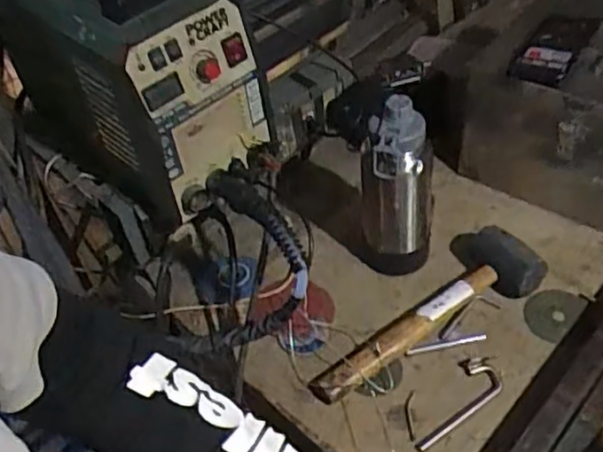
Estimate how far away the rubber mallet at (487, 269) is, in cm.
84.3
